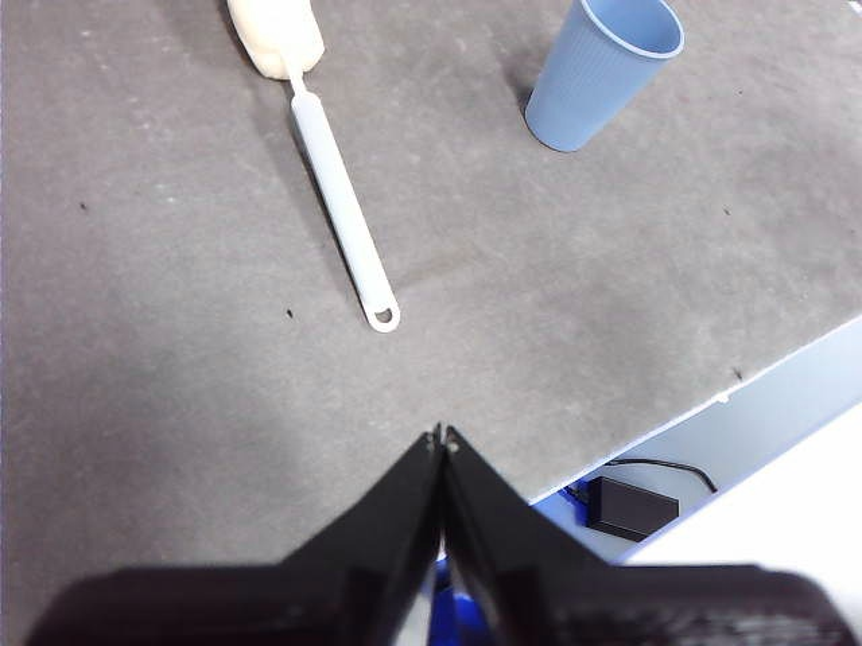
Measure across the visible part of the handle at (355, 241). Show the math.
Real size ~ 17.1 cm
Opposite edges: (297, 84), (389, 330)
Size in pixels = sqrt((389 - 297)**2 + (330 - 84)**2) = 263 px
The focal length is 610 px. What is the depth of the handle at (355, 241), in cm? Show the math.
Depth = focal length * real size / size in pixels = 610 * 17.1 / 263 = 39.7 cm
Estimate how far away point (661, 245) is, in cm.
48.1
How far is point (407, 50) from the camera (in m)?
0.485
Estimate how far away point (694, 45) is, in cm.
64.3
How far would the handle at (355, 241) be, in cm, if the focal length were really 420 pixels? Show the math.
Depth = focal length * real size / size in pixels = 420 * 17.1 / 263 = 27.3 cm
